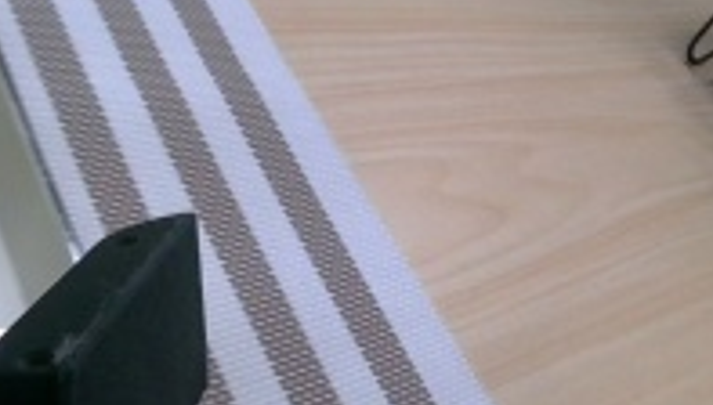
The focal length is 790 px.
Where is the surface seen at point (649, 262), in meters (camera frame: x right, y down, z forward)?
(0.096, 0.020, 0.251)

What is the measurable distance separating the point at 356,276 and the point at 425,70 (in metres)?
0.097

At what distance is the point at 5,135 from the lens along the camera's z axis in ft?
0.608

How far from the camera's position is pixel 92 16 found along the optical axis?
0.740ft

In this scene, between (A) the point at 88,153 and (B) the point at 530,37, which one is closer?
(A) the point at 88,153

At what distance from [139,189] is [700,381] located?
166 millimetres

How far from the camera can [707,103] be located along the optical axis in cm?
33.7

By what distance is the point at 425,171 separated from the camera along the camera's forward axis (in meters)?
0.238

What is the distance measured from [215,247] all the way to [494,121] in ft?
0.385

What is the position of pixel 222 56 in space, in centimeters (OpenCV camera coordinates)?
(-3.9, -4.3, 23.6)

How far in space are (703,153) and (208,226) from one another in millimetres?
211

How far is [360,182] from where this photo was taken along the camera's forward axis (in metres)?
0.225

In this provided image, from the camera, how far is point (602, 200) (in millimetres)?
262

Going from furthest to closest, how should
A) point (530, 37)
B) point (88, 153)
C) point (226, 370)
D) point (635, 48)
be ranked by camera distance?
point (635, 48)
point (530, 37)
point (88, 153)
point (226, 370)

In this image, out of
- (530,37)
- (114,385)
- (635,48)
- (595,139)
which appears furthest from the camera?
(635,48)

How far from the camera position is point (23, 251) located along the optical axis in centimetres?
16.9

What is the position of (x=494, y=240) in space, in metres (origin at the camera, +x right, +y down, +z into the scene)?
(0.041, 0.011, 0.230)

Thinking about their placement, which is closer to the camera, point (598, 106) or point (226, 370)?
point (226, 370)

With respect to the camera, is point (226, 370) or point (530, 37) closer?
point (226, 370)

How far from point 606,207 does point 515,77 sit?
62 millimetres

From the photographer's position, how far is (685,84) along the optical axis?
33.8 centimetres

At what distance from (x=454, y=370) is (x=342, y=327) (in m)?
0.030

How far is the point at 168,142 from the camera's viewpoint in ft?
0.678
